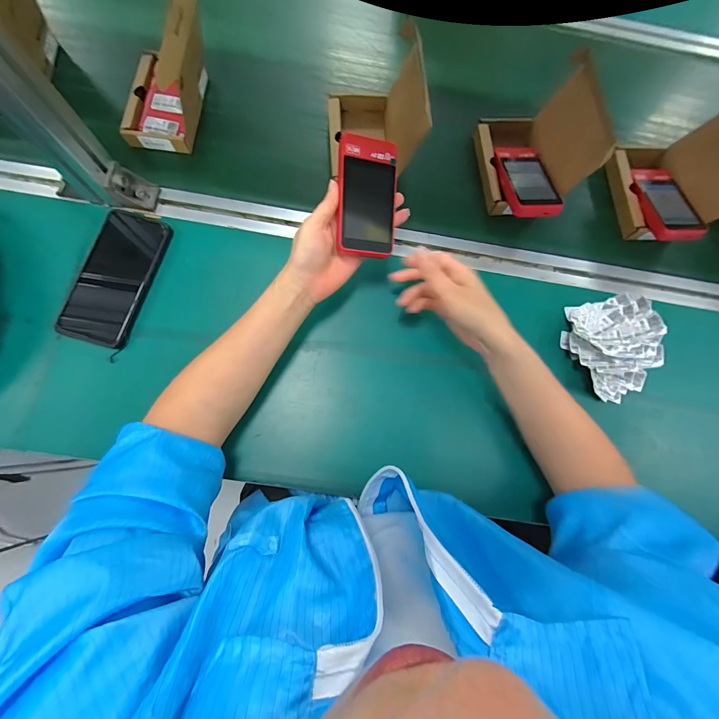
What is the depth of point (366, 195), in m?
0.366
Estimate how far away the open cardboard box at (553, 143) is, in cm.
45.6
